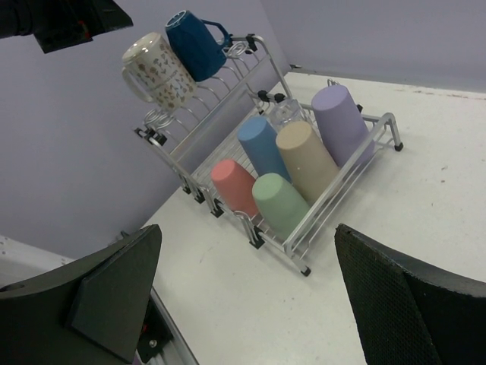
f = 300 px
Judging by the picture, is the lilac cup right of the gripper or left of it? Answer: right
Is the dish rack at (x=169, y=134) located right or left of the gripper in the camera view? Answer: left
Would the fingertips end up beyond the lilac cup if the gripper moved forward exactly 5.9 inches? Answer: no
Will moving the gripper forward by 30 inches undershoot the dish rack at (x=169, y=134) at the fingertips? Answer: no
